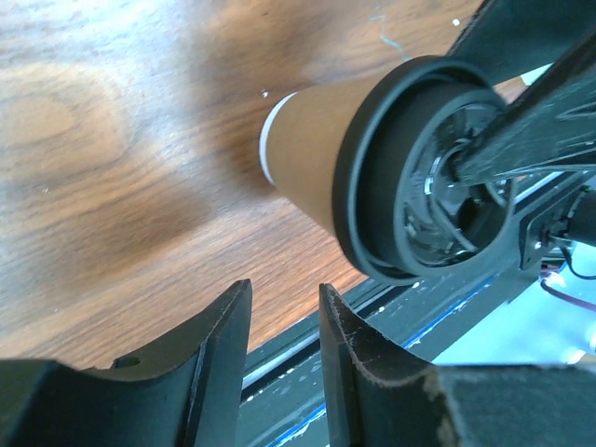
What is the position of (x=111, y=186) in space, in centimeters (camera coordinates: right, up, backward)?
(-8.8, 1.8, -16.5)

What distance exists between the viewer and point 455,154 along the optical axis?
128 mm

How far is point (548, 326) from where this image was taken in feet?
1.82

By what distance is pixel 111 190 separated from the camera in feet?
0.54

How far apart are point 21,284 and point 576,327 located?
787 millimetres

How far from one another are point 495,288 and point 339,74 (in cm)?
32.0

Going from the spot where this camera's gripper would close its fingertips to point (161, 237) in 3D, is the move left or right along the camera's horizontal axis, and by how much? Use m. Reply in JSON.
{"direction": "left", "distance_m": 0.065}

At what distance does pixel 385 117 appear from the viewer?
0.394ft

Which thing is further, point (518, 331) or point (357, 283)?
point (518, 331)

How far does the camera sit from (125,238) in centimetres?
17.6

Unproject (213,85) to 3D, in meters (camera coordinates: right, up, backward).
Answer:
(-0.043, 0.068, -0.174)

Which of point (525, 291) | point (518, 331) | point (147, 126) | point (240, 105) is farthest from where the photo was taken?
point (518, 331)

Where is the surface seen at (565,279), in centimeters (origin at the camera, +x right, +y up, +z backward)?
(34.3, -7.0, -47.1)

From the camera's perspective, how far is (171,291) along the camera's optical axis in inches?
7.84

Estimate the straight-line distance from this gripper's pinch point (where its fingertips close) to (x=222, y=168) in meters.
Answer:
0.08

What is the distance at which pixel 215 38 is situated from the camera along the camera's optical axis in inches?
6.56

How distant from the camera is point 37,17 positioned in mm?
132

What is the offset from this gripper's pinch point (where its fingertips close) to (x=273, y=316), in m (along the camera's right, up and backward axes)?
(-0.013, -0.036, -0.098)

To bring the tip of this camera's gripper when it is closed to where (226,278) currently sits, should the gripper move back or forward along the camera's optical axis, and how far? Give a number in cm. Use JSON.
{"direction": "forward", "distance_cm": 6.7}

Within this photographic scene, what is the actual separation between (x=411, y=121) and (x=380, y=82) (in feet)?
0.06

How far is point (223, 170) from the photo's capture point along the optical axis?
0.19 m

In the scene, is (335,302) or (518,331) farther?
(518,331)

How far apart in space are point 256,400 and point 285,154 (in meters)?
0.19

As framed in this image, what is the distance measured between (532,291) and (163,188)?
1.575 feet

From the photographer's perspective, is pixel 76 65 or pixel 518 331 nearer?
pixel 76 65

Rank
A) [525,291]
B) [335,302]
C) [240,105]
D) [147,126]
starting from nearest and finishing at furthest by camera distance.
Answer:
[335,302] → [147,126] → [240,105] → [525,291]

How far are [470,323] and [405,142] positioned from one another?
353 millimetres
